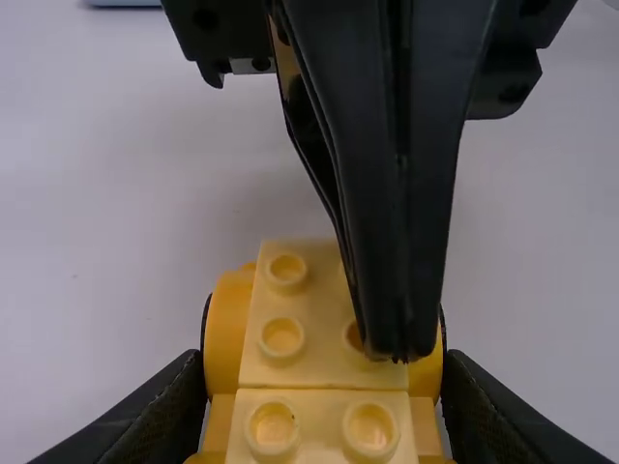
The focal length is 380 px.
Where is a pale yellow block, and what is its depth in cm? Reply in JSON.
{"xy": [280, 425], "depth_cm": 6.4}
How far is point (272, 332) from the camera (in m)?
0.08
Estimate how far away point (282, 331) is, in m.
0.08
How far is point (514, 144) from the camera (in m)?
0.20
